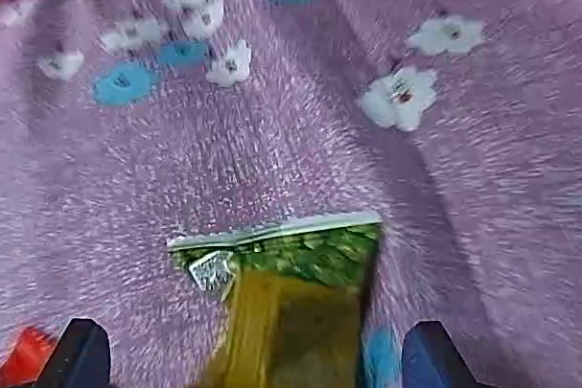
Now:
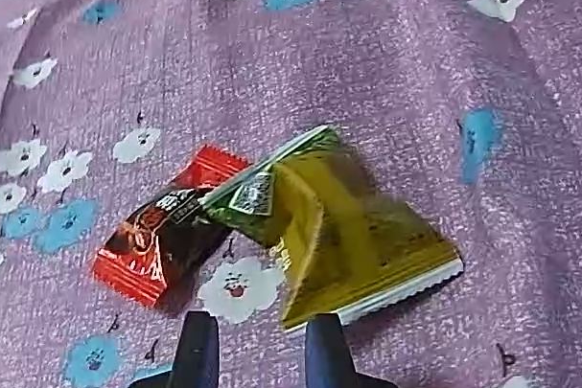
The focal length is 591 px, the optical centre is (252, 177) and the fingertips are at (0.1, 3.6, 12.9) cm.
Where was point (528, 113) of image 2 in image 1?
[437, 289]
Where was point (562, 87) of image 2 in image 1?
[482, 247]
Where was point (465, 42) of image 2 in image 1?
[352, 171]
